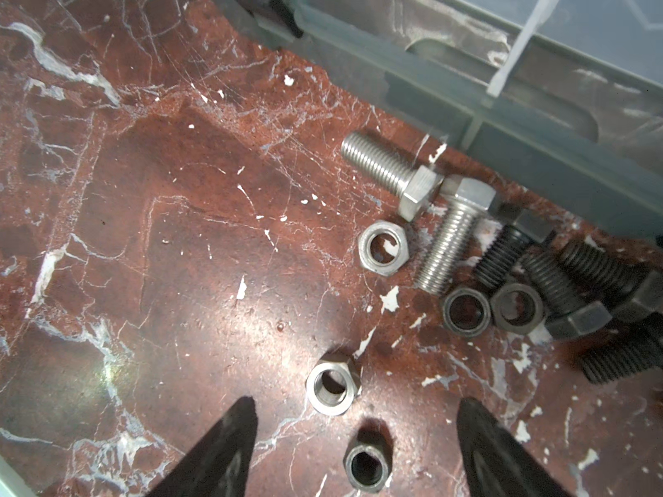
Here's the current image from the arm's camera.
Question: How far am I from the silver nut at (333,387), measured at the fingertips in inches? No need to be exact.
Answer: 2

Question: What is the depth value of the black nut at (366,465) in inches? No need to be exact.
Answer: 5

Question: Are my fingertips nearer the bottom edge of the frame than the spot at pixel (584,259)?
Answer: yes

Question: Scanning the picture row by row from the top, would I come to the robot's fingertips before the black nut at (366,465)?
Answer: yes

